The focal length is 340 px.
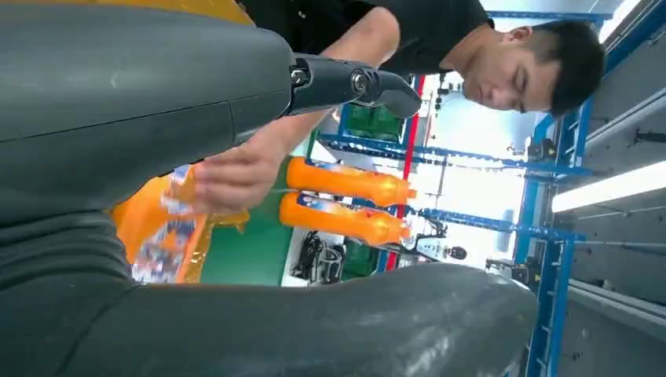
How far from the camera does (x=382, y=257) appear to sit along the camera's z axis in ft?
8.16

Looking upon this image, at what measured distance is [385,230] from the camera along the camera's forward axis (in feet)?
2.02

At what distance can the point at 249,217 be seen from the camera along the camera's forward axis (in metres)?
0.59

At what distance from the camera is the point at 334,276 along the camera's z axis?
1126 millimetres

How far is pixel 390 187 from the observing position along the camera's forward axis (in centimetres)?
60.2

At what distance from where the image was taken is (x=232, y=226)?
0.54m
